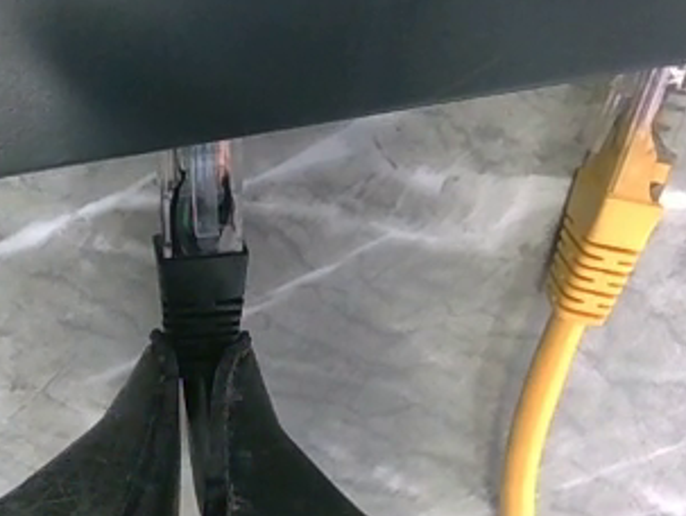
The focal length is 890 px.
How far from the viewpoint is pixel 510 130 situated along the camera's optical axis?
0.143 metres

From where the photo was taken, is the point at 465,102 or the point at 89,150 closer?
the point at 89,150

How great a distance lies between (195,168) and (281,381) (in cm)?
5.2

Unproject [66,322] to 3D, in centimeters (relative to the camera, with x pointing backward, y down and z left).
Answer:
(-15.0, 1.1, 4.8)

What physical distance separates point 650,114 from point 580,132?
1.3cm

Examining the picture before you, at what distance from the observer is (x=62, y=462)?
0.090 m

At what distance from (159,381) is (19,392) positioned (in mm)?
50

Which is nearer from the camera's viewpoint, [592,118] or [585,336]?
[592,118]

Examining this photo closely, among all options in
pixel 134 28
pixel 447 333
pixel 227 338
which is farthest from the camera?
pixel 447 333

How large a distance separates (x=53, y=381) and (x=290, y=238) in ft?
0.167

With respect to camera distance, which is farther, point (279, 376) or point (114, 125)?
point (279, 376)

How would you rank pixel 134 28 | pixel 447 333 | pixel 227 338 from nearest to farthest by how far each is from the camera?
pixel 134 28
pixel 227 338
pixel 447 333

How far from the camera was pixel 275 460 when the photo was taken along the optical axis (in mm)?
93

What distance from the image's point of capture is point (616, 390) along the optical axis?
0.563ft

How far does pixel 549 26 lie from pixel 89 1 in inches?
2.09

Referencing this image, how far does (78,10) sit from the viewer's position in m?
0.101

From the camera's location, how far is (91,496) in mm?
81

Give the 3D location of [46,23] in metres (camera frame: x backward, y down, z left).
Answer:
(-0.101, -0.027, 0.035)

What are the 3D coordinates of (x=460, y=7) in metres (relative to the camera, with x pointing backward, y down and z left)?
(-0.103, -0.028, -0.013)

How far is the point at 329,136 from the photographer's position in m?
0.139

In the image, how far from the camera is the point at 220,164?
0.126 meters

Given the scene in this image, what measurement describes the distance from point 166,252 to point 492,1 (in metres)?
0.058

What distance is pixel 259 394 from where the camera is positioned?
0.117 metres
